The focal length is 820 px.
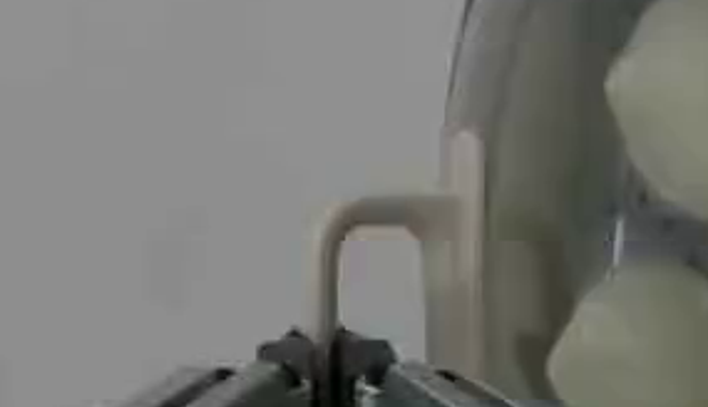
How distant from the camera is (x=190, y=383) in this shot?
0.158 meters

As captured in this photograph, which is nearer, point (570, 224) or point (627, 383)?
point (627, 383)

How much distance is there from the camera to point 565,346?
28.4 centimetres

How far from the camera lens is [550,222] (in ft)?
1.071

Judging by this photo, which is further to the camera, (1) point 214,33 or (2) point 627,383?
(1) point 214,33

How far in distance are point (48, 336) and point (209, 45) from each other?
222 millimetres

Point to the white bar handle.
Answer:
[465,271]

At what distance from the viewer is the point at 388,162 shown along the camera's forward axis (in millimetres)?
567

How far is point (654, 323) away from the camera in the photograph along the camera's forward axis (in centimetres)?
26.9

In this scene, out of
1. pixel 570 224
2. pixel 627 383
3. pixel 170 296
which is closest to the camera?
pixel 627 383

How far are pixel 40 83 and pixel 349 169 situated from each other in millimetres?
219

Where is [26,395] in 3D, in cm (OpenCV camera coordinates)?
(-21.0, 12.3, 51.7)

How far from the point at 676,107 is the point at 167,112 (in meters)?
0.385

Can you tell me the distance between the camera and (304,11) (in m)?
0.570

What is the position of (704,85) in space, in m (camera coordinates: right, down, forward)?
(0.093, -0.032, 0.226)

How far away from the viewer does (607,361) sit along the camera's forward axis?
272 mm

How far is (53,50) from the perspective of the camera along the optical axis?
54.3 centimetres

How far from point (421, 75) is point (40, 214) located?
276mm
